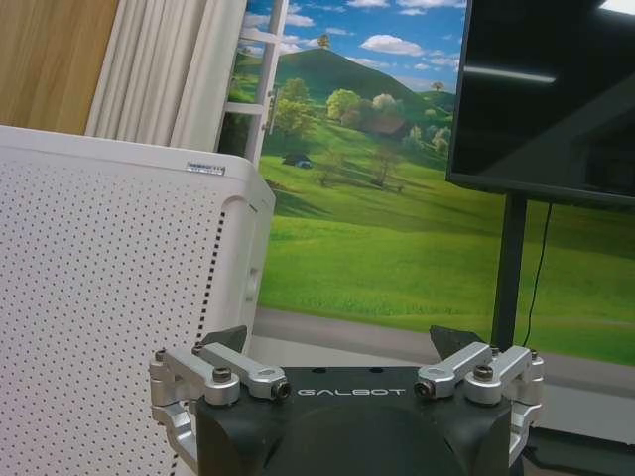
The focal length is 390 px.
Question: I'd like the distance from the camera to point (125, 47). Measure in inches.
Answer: 45.6 inches

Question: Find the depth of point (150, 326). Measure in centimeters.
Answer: 65.7 centimeters

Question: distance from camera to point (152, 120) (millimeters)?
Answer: 1117 millimeters

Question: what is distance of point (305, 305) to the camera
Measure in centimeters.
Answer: 116.0 centimeters

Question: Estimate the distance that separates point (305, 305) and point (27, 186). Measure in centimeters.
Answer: 72.8 centimeters

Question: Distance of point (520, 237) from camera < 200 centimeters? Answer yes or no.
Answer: yes

